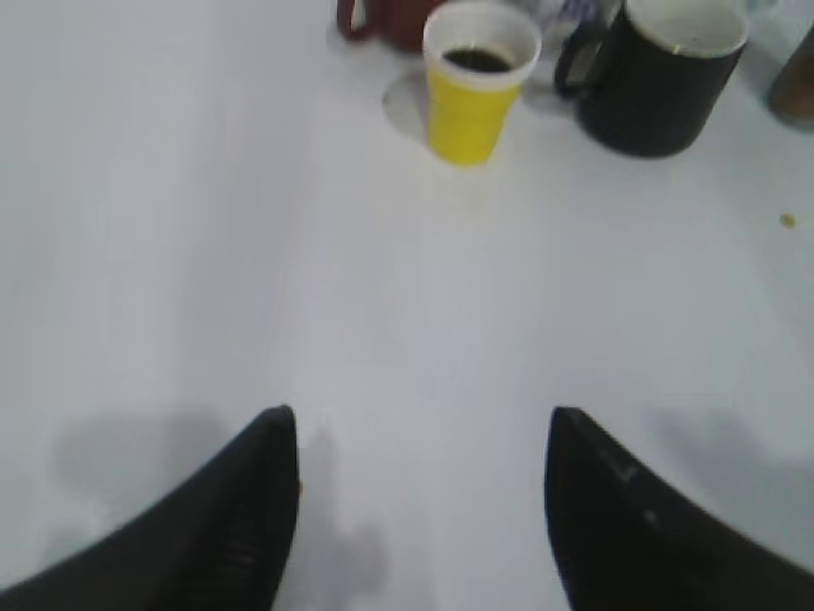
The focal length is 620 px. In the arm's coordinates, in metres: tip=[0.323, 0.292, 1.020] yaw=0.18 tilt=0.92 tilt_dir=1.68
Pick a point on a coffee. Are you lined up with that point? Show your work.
Coffee: pixel (478, 57)
Going straight down, the gripper lands at: (372, 586)
Error right in the picture: about 0.054 m
Error up in the picture: about 0.305 m
Picture right, in the arm's axes = (cos(yaw), sin(yaw)) = (cos(0.18), sin(0.18)) = (0.984, 0.179)
Picture up, in the arm's axes = (-sin(yaw), cos(yaw)) = (-0.179, 0.984)
Move = error right * picture right + error up * picture up = 0.054 * (0.984, 0.179) + 0.305 * (-0.179, 0.984) = (-0.001, 0.310) m
Goal = tip + move = (0.323, 0.292) + (-0.001, 0.310) = (0.322, 0.602) m
Distance to move = sqrt((-0.001)^2 + 0.310^2) = 0.310 m
Lined up (within 0.02 m)? 0.310 >= 0.02, so no
